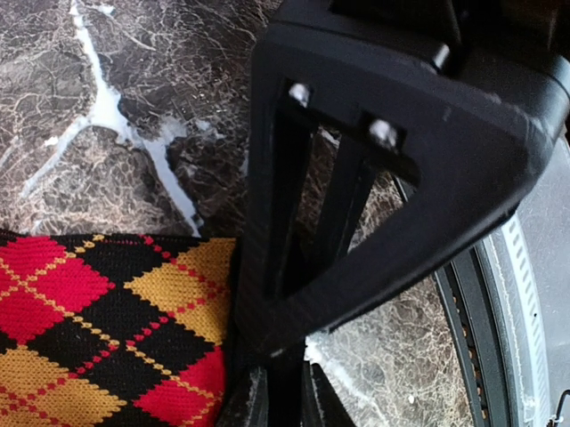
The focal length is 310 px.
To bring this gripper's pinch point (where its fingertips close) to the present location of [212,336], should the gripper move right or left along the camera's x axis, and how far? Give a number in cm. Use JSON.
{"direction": "left", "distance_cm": 2.3}

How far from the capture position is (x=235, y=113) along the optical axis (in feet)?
0.383

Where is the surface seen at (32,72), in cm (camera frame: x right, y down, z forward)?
(-9.8, -5.7, 8.5)

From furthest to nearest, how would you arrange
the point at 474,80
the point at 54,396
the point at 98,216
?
the point at 98,216
the point at 54,396
the point at 474,80

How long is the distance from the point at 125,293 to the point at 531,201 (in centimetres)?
31.1

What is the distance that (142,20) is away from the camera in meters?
0.108

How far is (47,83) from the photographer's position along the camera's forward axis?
0.287ft

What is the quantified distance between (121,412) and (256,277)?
6.0 centimetres

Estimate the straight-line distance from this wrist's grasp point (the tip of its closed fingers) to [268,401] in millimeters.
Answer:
14

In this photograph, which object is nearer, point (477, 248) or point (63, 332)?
point (63, 332)

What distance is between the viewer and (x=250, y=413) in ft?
0.205

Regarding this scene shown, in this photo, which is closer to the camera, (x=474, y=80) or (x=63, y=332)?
(x=474, y=80)

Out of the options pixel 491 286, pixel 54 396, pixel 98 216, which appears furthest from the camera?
pixel 491 286

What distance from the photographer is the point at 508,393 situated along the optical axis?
6.22 inches

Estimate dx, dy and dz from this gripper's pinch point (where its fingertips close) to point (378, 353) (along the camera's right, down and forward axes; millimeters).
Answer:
(42, 7, 27)

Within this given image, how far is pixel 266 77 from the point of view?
64 mm

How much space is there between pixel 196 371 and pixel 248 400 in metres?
0.024

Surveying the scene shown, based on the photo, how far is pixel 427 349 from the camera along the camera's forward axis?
0.131 metres

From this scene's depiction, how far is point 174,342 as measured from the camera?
0.084m

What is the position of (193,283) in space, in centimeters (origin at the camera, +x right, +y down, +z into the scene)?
(-2.6, 2.1, 9.1)

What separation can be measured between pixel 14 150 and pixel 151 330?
0.080 meters

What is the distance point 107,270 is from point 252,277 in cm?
4.4

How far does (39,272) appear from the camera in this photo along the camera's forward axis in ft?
0.232

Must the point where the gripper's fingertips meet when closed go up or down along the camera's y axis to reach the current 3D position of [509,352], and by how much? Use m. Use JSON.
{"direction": "down", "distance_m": 0.048}

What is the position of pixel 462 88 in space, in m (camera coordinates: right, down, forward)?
(0.027, -0.018, 0.036)

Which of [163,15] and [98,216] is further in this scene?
[163,15]
